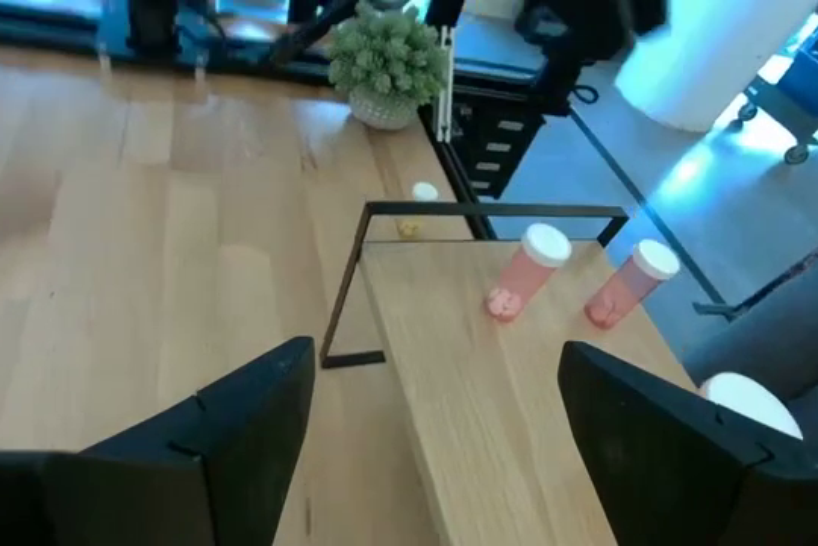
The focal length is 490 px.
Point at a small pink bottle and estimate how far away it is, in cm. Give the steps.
Position in the image: (540, 257)
Edges: (497, 319), (557, 230)
Size in the image = √((557 − 497)² + (319 − 230)²) = 107 px
Physical size ≈ 6.6 cm
Distance from the camera = focal length × physical size / size in the image = 490 × 6.6 / 107 = 30.2 cm
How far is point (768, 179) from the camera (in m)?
2.89
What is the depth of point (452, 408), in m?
0.26
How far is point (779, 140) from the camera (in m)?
3.30
